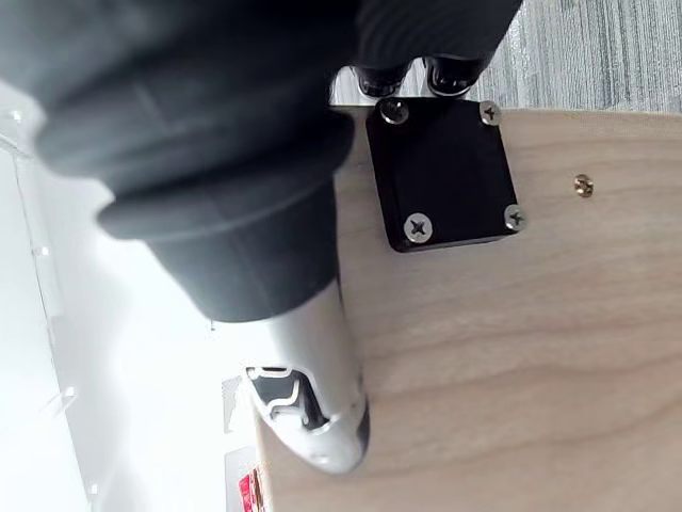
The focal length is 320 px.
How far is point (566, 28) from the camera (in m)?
0.727
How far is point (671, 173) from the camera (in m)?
0.135
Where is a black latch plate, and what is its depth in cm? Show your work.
Pixel: (448, 172)
Endpoints: (430, 97), (457, 244)
Size in pixels = sqrt((457 - 430)**2 + (244 - 97)**2) = 149 px
Actual size ~ 5.1 cm
Distance = focal length * actual size / size in pixels = 320 * 5.1 / 149 = 11.0 cm
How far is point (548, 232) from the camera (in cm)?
11.9
